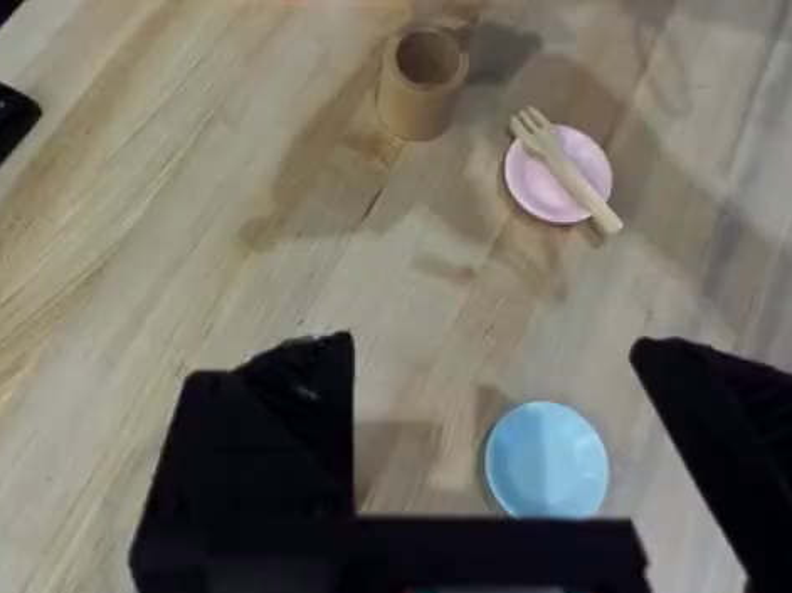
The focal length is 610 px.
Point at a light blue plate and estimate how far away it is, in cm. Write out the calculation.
Position in the image: (547, 461)
Edge pixels: (485, 459), (607, 459)
Span in pixels = 607 - 485 = 122 px
Actual span ≈ 7.9 cm
Distance = focal length * actual span / span in pixels = 610 * 7.9 / 122 = 39.5 cm
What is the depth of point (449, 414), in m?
0.404
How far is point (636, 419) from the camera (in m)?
0.410
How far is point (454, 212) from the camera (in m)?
0.445
